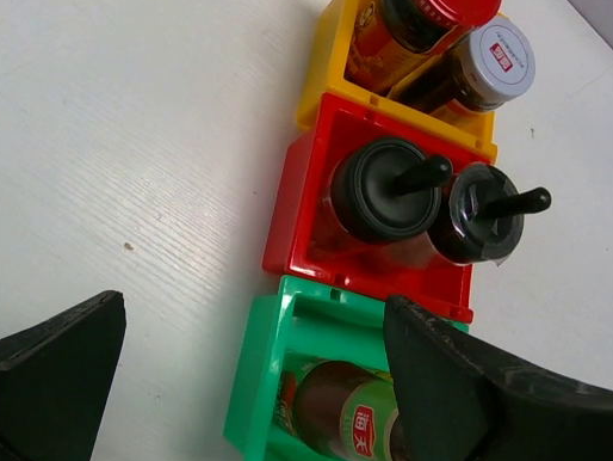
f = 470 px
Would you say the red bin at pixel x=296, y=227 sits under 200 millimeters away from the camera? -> no
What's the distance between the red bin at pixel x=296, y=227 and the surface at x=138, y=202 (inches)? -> around 4.6 inches
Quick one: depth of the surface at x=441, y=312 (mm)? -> around 318 millimeters
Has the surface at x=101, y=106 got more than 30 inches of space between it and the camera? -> no
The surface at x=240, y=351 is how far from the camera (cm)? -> around 33.4 centimeters
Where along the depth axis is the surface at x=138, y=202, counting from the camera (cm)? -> around 31.9 centimeters
